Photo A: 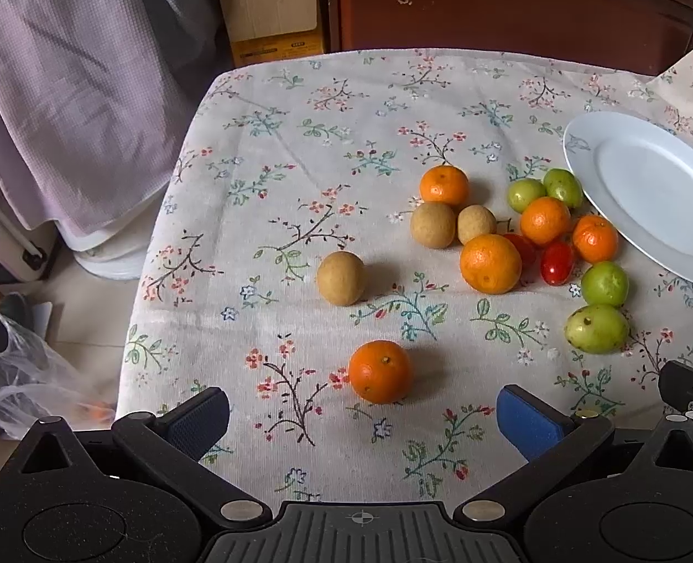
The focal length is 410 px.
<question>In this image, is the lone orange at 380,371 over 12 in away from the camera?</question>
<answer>No.</answer>
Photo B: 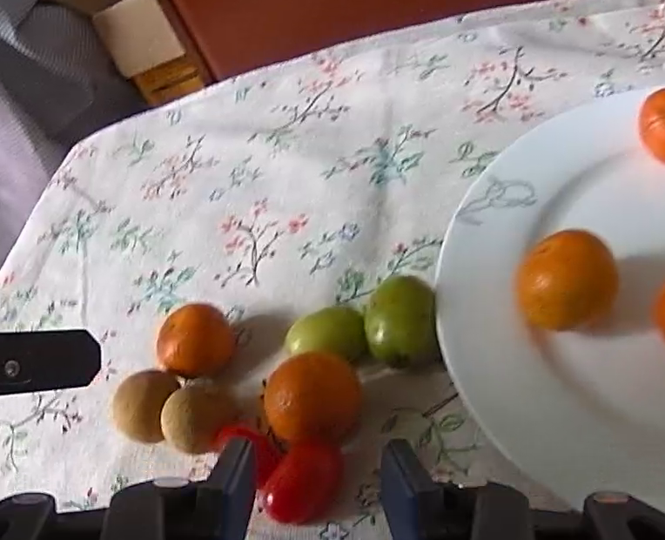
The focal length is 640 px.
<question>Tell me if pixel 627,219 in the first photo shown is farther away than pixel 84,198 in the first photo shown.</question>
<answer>No.</answer>
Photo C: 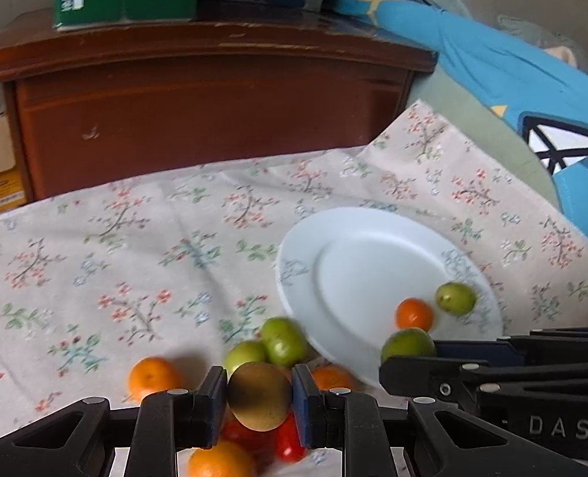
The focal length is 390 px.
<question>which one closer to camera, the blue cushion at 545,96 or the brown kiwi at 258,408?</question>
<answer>It's the brown kiwi.</answer>
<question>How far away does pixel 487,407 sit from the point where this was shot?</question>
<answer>It's roughly 4.1 in from the lens.</answer>
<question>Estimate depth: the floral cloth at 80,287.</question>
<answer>Its depth is about 10.3 in.</answer>
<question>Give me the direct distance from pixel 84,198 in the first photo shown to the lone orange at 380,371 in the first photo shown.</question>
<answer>roughly 19.7 in</answer>
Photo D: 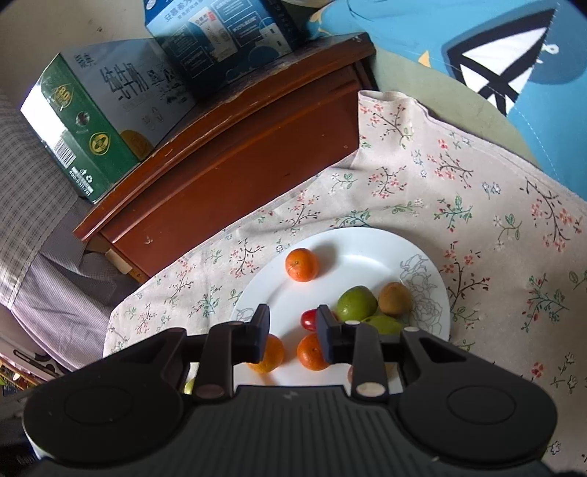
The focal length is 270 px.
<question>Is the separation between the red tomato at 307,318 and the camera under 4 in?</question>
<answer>No.</answer>
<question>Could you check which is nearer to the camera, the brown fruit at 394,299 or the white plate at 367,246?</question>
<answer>It looks like the brown fruit is nearer.</answer>
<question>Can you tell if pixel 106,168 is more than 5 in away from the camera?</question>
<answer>Yes.</answer>
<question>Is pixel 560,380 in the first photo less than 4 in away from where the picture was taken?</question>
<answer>No.</answer>
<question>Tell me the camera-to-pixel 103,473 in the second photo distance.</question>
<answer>The camera is 9.6 in from pixel 103,473 in the second photo.</answer>
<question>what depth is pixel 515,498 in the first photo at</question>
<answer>That's 2.4 in.</answer>
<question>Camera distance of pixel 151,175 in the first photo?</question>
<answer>Looks like 20.7 in.</answer>
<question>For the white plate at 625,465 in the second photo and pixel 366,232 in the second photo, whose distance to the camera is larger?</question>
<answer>Pixel 366,232 in the second photo, I'd say.</answer>
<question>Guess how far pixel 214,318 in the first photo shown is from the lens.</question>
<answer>It's about 8.7 in away.</answer>
